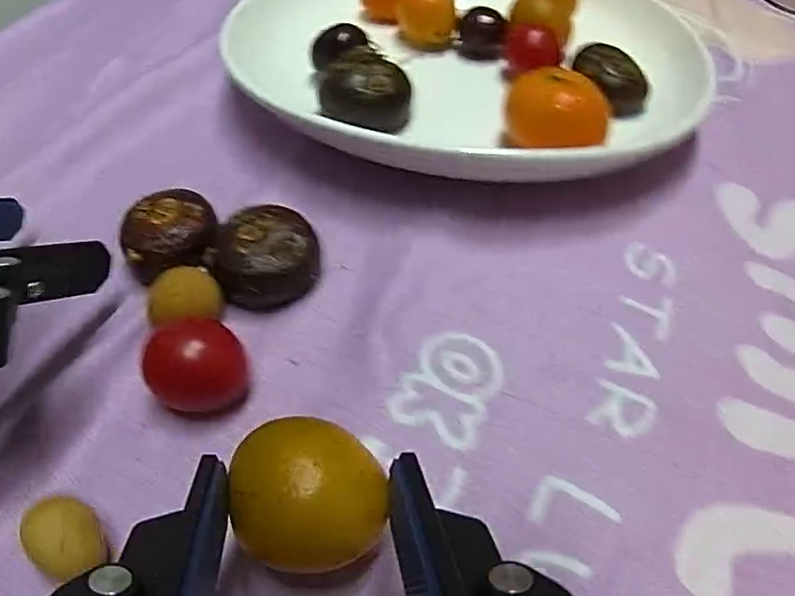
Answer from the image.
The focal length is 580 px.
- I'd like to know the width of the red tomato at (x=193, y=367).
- 3.2 cm
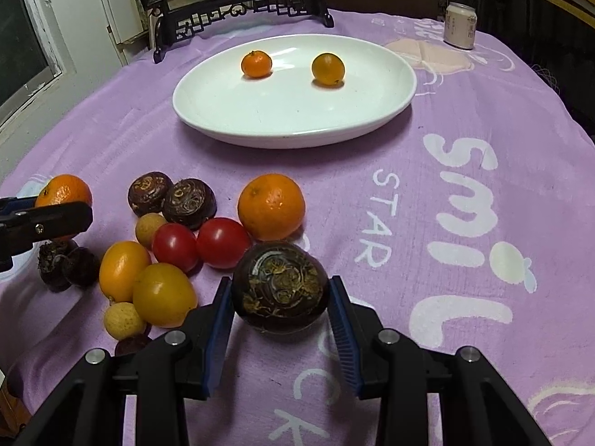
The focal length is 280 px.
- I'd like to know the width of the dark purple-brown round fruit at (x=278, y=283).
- 3.8 cm
